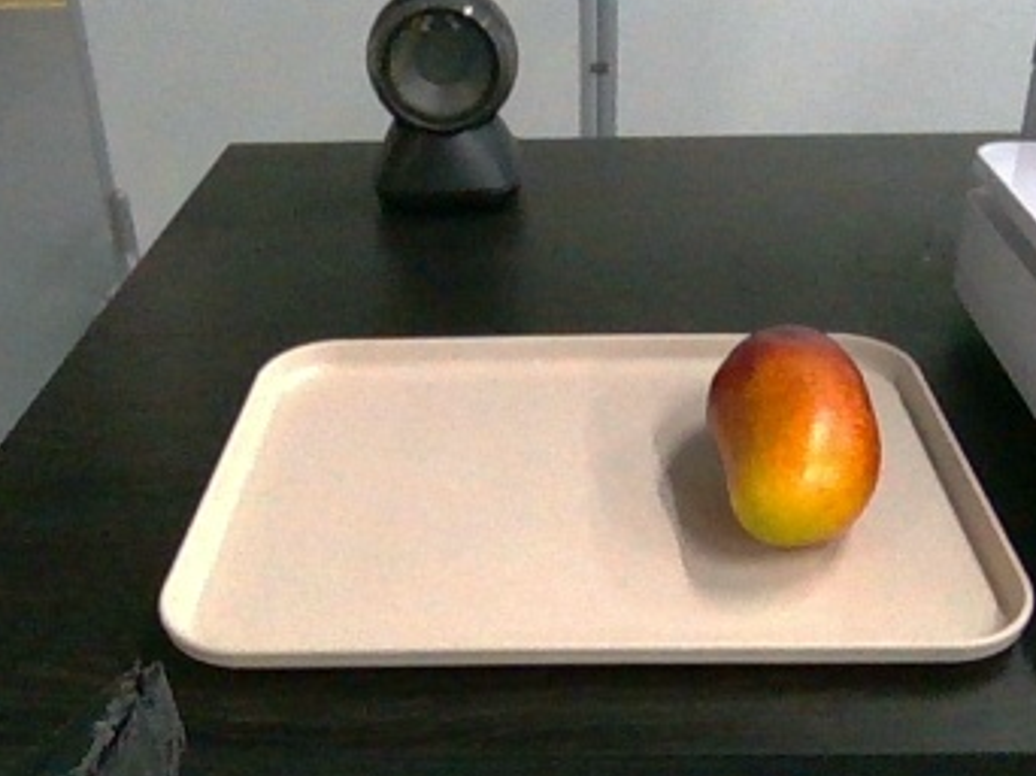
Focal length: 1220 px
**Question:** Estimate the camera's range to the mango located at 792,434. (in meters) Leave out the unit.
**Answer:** 0.436

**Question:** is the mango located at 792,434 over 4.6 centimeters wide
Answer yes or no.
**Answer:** Yes.

